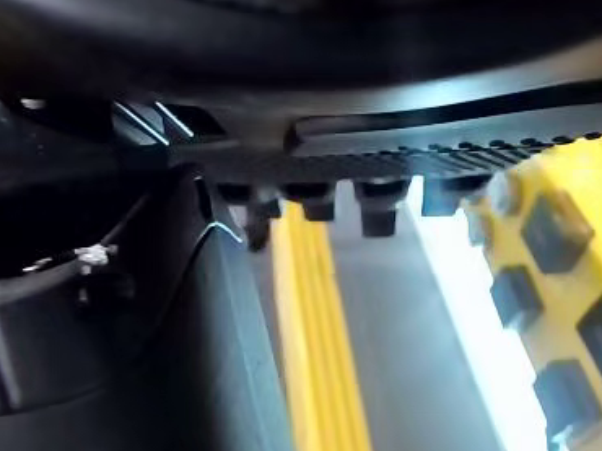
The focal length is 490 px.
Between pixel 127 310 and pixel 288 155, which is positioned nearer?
pixel 127 310

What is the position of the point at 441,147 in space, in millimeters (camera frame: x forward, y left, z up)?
(79, -22, 12)

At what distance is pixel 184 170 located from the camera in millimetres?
69

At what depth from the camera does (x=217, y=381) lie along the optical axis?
0.218 feet

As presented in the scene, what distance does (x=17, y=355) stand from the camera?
0.05 m

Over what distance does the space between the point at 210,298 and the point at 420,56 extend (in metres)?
0.04

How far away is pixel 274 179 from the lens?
0.09 m

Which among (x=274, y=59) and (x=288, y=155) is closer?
(x=274, y=59)

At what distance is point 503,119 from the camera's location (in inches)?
2.78

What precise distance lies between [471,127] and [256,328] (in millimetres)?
47

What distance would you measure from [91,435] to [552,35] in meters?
0.07

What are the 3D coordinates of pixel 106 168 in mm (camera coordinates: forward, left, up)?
(62, 25, 7)

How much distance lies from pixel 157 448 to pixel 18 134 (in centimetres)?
4.2

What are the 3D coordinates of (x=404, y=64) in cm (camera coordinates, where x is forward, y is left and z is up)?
(5.7, -1.2, 1.8)

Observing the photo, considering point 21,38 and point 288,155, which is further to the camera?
point 288,155

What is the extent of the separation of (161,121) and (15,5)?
21 mm

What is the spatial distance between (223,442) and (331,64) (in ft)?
0.17

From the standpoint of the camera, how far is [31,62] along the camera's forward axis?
0.05 m

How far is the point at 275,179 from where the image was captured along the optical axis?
0.302 ft

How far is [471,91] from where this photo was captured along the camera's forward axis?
6.1cm

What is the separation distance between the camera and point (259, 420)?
80 mm
